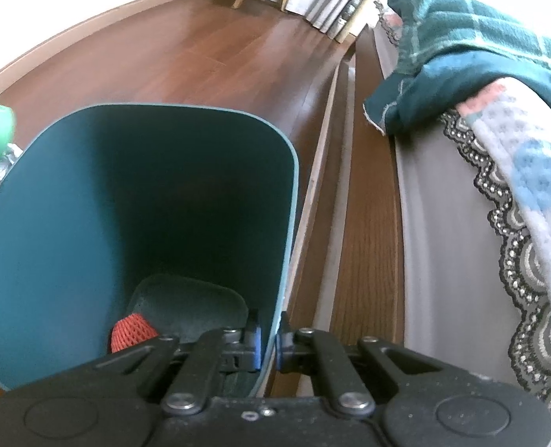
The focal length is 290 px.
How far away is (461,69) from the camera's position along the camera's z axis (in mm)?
236

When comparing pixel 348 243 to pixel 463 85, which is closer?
pixel 463 85

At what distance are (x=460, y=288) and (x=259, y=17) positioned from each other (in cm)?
143.7

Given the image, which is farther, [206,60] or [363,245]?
[206,60]

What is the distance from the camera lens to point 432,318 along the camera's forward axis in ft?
0.643

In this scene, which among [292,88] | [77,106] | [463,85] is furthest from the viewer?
[292,88]

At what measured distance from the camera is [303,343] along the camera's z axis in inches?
3.77

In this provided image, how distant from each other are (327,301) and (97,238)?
0.339 metres

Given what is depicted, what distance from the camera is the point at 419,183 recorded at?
288 millimetres

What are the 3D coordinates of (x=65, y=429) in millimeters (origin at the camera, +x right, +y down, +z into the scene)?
(-41, 39, 35)

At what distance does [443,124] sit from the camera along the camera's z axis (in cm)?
27.0

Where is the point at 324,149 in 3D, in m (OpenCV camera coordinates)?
(0.120, -0.184, 0.709)

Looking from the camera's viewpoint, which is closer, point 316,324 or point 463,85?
point 463,85

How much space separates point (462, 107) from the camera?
24.8cm

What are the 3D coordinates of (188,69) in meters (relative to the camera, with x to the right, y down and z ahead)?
(-0.239, -0.434, 0.718)

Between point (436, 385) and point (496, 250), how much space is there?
15.0cm

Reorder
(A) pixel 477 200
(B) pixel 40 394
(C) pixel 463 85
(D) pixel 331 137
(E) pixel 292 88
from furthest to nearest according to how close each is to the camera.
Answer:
1. (E) pixel 292 88
2. (D) pixel 331 137
3. (C) pixel 463 85
4. (A) pixel 477 200
5. (B) pixel 40 394

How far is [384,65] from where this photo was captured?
562 mm

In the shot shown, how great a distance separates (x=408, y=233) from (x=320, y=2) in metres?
1.554

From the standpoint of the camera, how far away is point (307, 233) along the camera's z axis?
54.5 centimetres

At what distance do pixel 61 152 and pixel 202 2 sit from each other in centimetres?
130.6

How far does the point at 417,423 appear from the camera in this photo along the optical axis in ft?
0.142

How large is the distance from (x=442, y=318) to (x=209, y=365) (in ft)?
0.607
